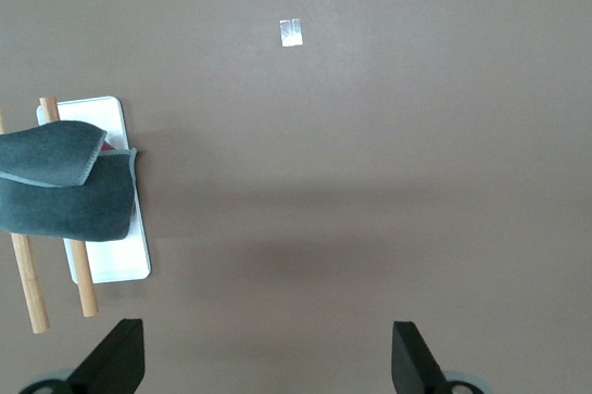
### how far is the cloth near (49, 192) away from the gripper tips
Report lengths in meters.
It's 0.357 meters.

